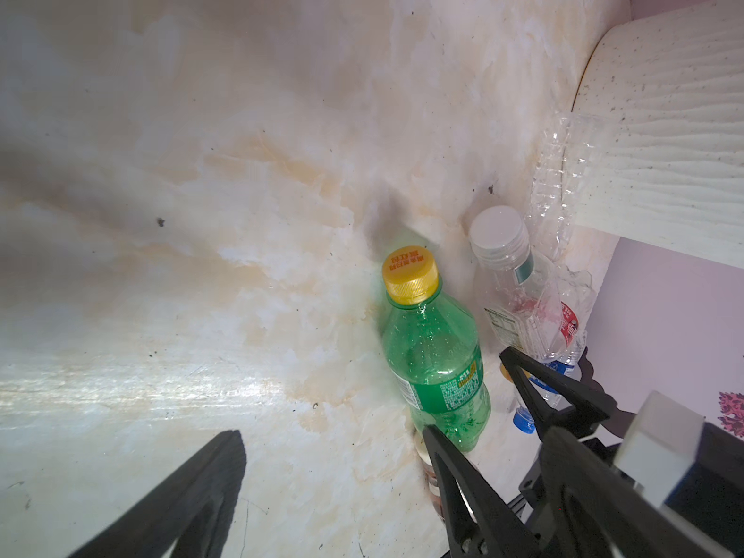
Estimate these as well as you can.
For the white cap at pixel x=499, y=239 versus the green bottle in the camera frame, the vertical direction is up.
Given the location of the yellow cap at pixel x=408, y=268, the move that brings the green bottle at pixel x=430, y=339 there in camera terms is 0.6 inches left, 1.5 inches up and 0.8 inches back.
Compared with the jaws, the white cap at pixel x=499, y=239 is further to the right in the image.
